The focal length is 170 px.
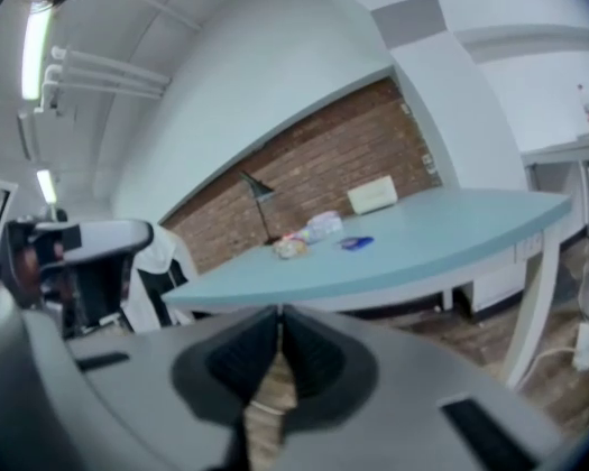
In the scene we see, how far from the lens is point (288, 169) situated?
41.38 inches

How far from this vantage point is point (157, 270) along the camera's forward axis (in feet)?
2.542

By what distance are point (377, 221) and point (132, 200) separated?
10.578 feet

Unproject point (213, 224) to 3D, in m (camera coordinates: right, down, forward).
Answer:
(-0.756, -0.094, 1.468)

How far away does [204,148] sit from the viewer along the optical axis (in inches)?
43.92

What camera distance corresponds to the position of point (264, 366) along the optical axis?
93 millimetres

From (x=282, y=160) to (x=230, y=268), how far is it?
2.489 feet

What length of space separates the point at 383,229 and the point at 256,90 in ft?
3.636

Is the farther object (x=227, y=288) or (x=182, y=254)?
(x=182, y=254)

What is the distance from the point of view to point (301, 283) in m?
0.298

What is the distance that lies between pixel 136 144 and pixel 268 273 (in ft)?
9.319

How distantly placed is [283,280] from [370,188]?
591 millimetres

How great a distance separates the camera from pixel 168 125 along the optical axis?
1.229 m

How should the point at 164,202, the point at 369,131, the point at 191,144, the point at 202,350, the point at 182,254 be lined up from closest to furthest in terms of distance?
the point at 202,350 → the point at 369,131 → the point at 182,254 → the point at 191,144 → the point at 164,202

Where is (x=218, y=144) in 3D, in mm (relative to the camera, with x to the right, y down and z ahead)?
(-556, -671, 1057)

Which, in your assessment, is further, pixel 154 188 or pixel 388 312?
pixel 154 188

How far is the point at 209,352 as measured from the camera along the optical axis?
0.181ft

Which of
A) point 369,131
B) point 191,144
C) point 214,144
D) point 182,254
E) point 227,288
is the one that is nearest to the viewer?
point 227,288

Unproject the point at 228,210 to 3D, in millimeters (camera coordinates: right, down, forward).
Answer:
(-561, -212, 1349)

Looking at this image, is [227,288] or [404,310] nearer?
[227,288]

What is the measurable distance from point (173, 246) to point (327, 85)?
128.8 cm

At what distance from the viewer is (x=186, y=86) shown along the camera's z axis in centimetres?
103.2

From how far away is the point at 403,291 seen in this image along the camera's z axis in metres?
0.238
